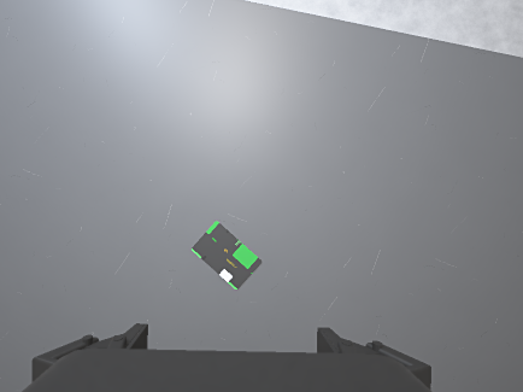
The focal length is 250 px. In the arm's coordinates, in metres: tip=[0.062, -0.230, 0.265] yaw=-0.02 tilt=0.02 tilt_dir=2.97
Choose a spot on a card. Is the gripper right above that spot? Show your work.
Card: pixel (227, 255)
Going straight down, the gripper lands at: (236, 264)
Error right in the image ~ -0.013 m
Error up in the image ~ 0.013 m
Image right, in the arm's axes = (cos(yaw), sin(yaw)) = (cos(-0.02), sin(-0.02)) = (1.000, -0.020)
Image up, in the arm's axes = (-sin(yaw), cos(yaw)) = (0.020, 1.000)
Move = error right * image right + error up * image up = -0.013 * (1.000, -0.020) + 0.013 * (0.020, 1.000) = (-0.013, 0.013) m
New position = tip + move = (0.062, -0.230) + (-0.013, 0.013) = (0.049, -0.217) m
Length of the move = sqrt((-0.013)**2 + 0.013**2) = 0.018 m
Lined up (within 0.02 m)? 0.018 < 0.02, so yes
